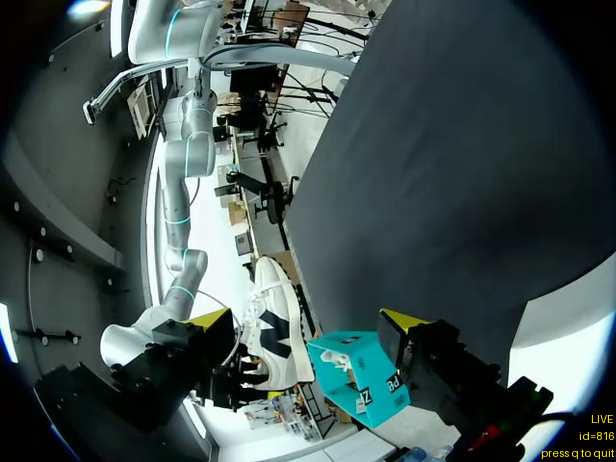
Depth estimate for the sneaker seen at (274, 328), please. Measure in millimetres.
348 millimetres
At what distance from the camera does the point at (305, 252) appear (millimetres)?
1027 millimetres
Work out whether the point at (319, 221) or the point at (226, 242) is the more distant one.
the point at (226, 242)
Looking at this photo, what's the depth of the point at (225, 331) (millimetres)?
92 millimetres
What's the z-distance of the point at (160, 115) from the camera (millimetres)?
3347 millimetres
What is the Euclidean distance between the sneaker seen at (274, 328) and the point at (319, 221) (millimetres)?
536 millimetres
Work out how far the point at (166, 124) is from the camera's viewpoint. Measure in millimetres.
3875 millimetres
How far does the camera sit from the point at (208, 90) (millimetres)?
607 millimetres
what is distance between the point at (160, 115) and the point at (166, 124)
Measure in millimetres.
546 millimetres
